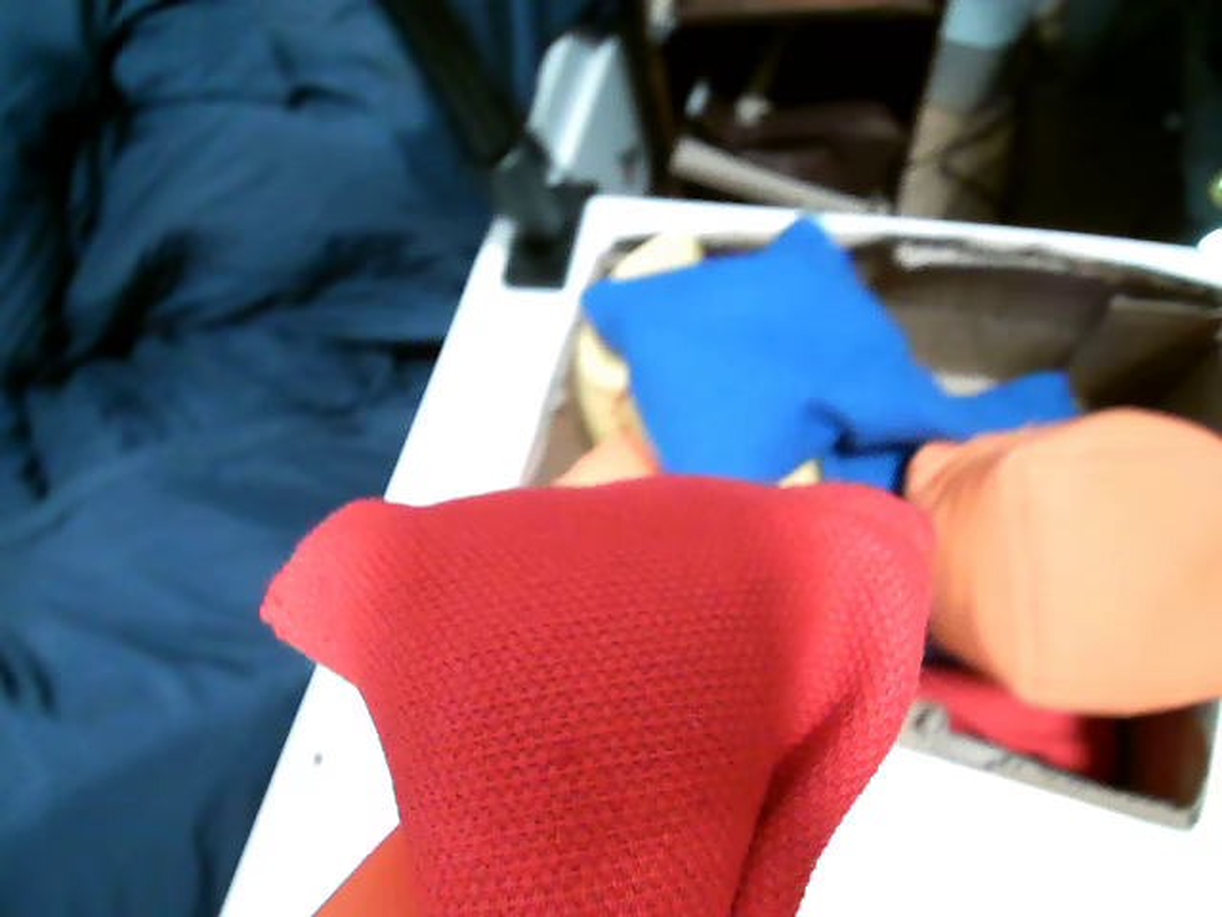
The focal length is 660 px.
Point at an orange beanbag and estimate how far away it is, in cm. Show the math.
Location: (1079, 526)
Edges: (1063, 425), (1063, 709)
Apparent size = 709 − 425 = 284 px
Actual size ≈ 6.3 cm
Depth = focal length × actual size ÷ apparent size = 660 × 6.3 ÷ 284 = 14.6 cm
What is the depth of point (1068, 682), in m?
0.14
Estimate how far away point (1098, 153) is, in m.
0.50
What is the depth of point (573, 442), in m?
0.24
